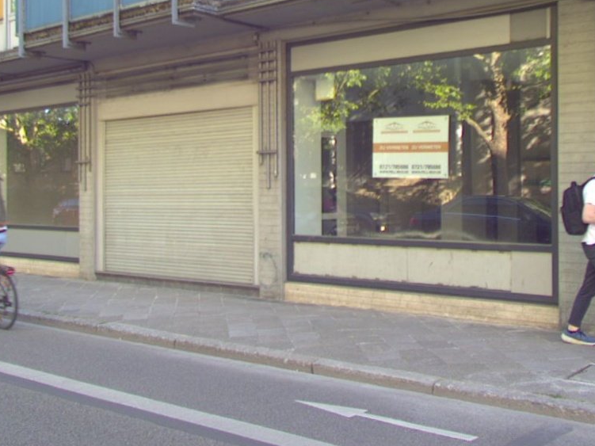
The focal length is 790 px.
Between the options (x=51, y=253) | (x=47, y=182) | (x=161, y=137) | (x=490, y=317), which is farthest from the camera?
(x=47, y=182)

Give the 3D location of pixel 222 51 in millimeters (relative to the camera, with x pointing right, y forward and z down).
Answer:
(-1073, 11060, -2354)

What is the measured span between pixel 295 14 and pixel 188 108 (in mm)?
2602

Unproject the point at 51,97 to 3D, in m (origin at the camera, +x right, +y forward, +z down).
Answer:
(-4.39, 13.69, -2.16)

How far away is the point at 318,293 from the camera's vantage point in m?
10.2

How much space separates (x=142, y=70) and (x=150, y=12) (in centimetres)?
218

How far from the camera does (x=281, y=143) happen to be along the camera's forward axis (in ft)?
34.0

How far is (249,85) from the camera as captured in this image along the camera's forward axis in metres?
10.8

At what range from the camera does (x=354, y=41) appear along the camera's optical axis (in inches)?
383

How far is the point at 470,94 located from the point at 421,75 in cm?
430

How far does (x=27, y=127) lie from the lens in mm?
17252

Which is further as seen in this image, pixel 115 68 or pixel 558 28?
pixel 115 68

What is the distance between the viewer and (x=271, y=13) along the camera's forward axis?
9.49m

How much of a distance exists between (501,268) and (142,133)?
6043 millimetres

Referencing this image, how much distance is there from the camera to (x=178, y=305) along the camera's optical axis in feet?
34.3

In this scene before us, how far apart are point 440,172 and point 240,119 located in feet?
10.2

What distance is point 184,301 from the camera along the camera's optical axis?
35.5ft

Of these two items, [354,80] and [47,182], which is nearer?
[354,80]

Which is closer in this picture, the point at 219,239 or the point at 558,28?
the point at 558,28

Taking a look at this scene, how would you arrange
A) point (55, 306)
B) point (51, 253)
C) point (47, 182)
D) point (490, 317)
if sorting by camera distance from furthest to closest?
point (47, 182)
point (51, 253)
point (55, 306)
point (490, 317)

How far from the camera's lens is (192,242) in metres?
11.6

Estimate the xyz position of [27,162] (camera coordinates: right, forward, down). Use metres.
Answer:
(-7.28, 20.79, -1.57)

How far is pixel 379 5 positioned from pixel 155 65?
4.13m
